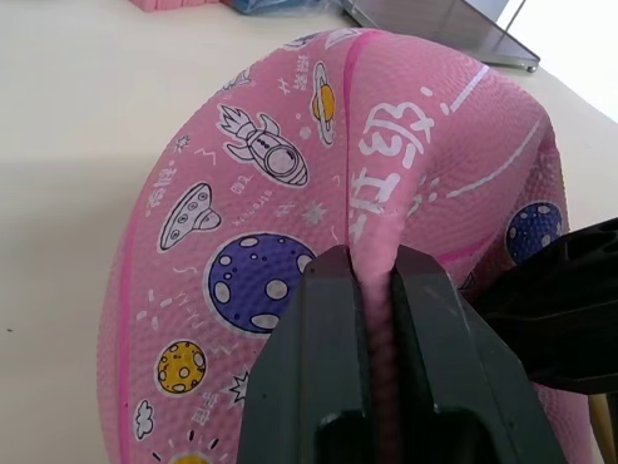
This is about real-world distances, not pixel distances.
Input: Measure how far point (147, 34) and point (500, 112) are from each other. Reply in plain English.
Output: approx 0.351 m
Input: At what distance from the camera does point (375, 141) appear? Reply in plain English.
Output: Looks like 0.096 m.
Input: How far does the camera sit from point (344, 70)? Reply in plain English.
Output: About 0.117 m from the camera.
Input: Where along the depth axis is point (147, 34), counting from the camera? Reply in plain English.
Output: It's roughly 0.391 m from the lens.
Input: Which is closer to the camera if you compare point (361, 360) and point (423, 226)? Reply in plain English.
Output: It looks like point (361, 360) is nearer.
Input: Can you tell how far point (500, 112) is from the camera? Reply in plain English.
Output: It's about 0.117 m away.
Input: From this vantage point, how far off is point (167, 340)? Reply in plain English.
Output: Its depth is about 0.115 m.
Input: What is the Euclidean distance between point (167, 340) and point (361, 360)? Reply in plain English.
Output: ~0.064 m
